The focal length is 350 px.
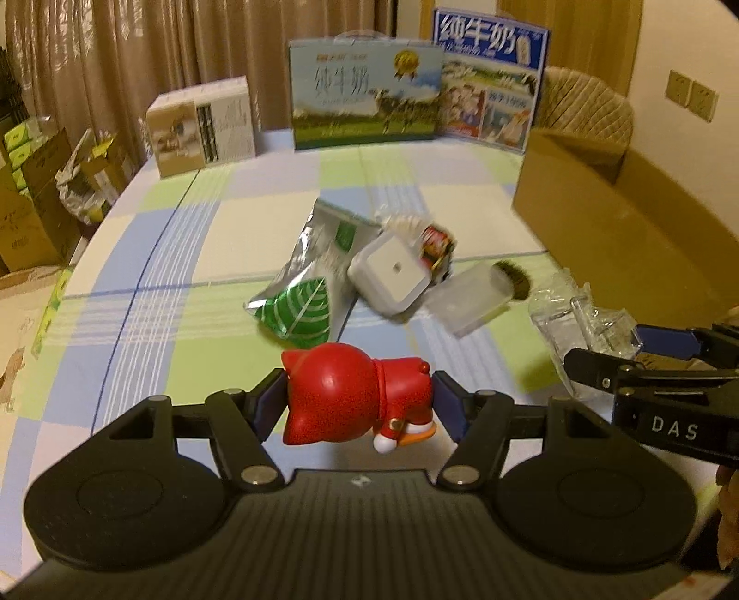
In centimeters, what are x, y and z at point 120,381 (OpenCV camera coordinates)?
(-21.9, 8.1, 25.3)

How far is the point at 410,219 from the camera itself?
400 mm

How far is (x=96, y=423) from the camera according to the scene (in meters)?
0.220

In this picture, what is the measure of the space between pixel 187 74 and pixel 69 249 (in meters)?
0.834

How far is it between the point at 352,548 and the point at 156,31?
1673 millimetres

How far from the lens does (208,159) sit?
1.740 ft

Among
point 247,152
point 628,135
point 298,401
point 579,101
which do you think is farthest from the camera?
point 628,135

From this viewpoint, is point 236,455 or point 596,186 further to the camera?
point 596,186

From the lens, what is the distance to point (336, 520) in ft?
0.161

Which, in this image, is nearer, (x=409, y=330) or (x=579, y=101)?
(x=409, y=330)

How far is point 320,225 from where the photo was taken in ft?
1.157

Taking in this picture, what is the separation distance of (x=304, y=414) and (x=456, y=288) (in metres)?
0.251

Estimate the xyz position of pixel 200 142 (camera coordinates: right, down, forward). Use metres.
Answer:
(-0.273, -0.258, 0.505)

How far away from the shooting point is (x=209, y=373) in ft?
0.883

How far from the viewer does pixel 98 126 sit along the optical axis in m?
1.111

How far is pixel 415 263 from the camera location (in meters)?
0.323

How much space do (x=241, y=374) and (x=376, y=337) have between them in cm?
12.1

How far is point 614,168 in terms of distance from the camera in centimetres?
41.7

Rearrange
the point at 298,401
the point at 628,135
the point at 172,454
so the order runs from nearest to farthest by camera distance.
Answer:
the point at 172,454 < the point at 298,401 < the point at 628,135

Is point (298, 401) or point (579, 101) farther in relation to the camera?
point (579, 101)

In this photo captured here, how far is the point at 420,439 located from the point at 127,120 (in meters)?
1.727

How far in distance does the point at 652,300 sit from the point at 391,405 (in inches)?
10.41

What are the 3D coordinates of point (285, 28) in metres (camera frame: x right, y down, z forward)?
(-0.314, -1.110, 1.108)
